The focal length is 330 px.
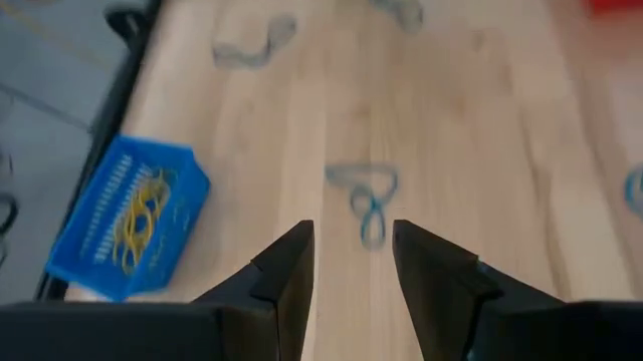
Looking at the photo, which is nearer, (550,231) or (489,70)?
(550,231)

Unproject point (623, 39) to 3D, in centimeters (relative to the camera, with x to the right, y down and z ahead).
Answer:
(27.6, -13.4, 29.8)

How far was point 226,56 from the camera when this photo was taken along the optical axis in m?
0.442

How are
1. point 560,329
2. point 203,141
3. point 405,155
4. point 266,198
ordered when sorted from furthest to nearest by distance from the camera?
point 203,141 → point 266,198 → point 405,155 → point 560,329

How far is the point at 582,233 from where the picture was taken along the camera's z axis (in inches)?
9.82

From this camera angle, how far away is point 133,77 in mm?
473

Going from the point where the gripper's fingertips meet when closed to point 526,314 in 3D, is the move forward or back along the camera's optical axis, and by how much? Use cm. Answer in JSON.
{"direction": "back", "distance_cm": 6.3}

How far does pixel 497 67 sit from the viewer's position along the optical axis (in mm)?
323

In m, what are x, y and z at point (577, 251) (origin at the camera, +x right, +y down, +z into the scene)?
(0.193, 0.051, 0.246)

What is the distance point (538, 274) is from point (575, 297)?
27mm

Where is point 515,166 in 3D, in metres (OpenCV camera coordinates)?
(0.167, -0.015, 0.282)

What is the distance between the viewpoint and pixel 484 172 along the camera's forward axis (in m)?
0.288

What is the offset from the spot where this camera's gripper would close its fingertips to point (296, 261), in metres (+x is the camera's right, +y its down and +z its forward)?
(-0.016, -0.001, -0.035)

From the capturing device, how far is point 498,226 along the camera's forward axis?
0.268 m

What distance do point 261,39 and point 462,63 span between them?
0.258 metres

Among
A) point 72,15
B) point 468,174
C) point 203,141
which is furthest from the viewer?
point 72,15

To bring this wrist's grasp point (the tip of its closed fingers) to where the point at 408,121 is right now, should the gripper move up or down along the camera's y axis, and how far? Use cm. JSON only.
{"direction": "up", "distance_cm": 8.2}

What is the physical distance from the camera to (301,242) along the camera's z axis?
3.40 inches

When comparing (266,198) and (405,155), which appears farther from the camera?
(266,198)

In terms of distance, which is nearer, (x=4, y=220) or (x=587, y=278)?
(x=587, y=278)

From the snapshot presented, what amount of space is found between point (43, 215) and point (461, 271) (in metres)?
2.127

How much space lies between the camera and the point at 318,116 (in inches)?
14.22

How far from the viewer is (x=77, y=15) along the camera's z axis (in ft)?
7.599

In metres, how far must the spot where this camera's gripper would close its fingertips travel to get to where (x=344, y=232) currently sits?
0.195

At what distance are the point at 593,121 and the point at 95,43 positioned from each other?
2.654m

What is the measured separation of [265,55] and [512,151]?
1.021 feet

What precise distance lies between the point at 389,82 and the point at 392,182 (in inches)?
4.60
